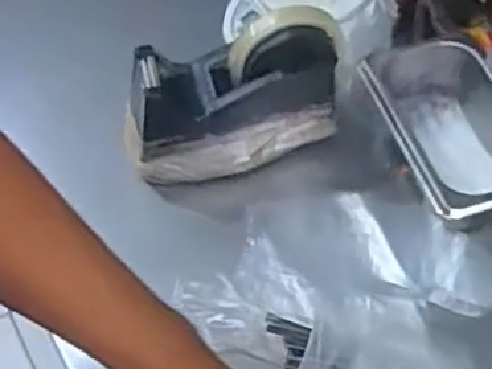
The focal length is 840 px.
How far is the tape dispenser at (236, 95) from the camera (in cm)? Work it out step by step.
Edge pixels: (124, 131), (347, 70)
Physical span ≈ 18.0 cm
Apparent span = √((347 - 124)² + (131 - 70)²) = 231 px
Depth = focal length × physical span / apparent span = 840 × 18.0 / 231 = 65.5 cm
